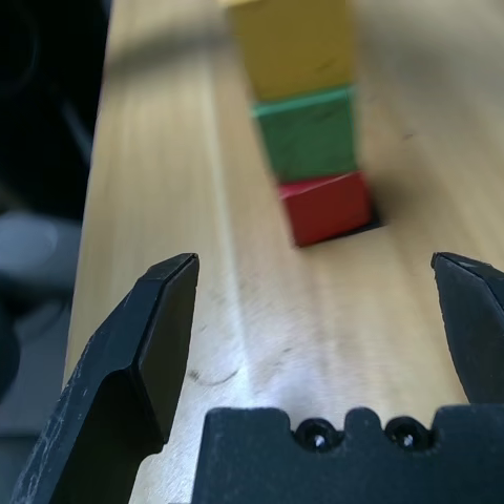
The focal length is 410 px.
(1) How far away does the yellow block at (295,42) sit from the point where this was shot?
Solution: 0.141 metres from the camera.
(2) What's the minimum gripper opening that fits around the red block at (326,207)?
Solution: That'd be about 0.038 metres.
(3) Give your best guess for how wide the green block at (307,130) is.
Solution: It's about 0.035 metres across.
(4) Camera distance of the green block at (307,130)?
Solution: Roughly 0.160 metres.
